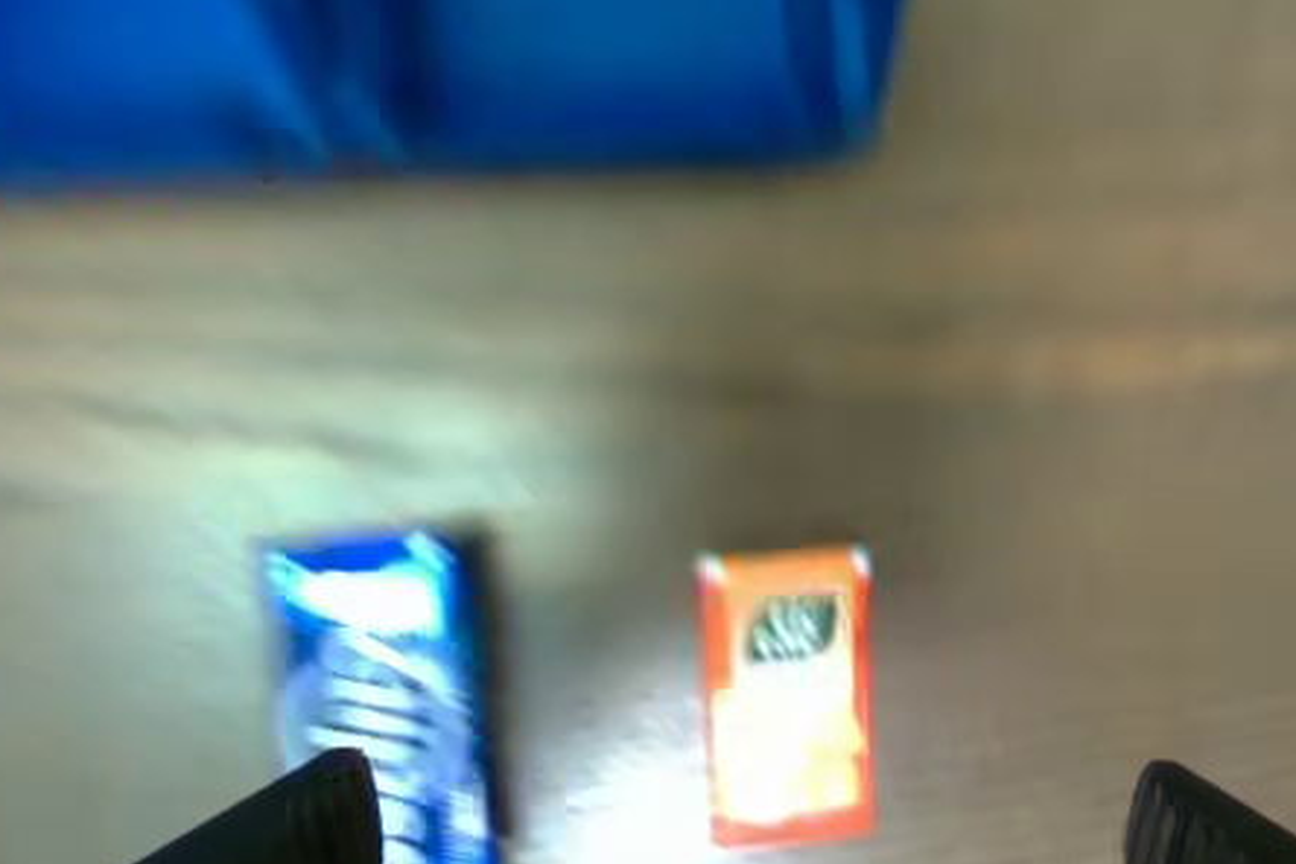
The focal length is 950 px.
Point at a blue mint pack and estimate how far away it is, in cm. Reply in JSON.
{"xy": [366, 594], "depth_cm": 19.5}
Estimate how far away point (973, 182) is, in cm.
23.8
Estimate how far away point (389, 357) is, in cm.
21.7
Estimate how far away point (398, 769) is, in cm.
19.2
